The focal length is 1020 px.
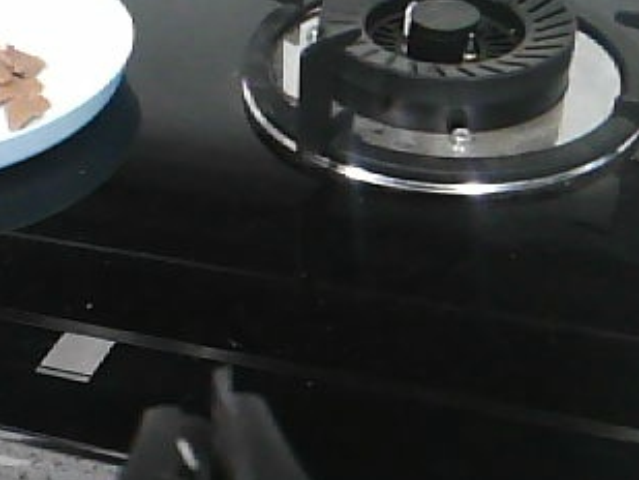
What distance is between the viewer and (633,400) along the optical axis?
0.325 m

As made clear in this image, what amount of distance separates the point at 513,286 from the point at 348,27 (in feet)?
0.480

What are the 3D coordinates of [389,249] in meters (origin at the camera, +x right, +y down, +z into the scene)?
(0.025, 0.003, 0.377)

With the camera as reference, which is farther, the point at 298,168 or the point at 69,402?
the point at 298,168

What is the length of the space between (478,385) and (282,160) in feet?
0.451

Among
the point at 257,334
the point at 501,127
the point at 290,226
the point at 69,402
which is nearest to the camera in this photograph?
the point at 69,402

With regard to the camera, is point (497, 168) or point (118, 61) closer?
point (497, 168)

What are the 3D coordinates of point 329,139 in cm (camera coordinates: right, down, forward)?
(0.4, -4.0, 41.1)

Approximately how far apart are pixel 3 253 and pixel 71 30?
0.531 feet

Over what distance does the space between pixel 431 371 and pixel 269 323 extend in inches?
2.16

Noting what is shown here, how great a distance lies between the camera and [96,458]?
0.990 ft

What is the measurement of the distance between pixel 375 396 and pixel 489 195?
115 millimetres

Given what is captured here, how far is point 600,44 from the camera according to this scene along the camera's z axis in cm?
49.0

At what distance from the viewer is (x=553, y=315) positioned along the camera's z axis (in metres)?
0.353

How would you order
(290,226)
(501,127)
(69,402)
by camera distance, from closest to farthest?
(69,402)
(290,226)
(501,127)

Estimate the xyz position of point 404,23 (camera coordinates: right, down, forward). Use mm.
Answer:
(38, -98, 469)

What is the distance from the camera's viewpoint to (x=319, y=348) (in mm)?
336

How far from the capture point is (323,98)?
0.393m

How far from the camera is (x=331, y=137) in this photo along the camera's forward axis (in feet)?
1.349

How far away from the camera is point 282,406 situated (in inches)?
12.48

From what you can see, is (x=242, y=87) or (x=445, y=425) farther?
(x=242, y=87)

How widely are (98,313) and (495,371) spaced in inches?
5.18

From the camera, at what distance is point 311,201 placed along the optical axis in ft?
1.307
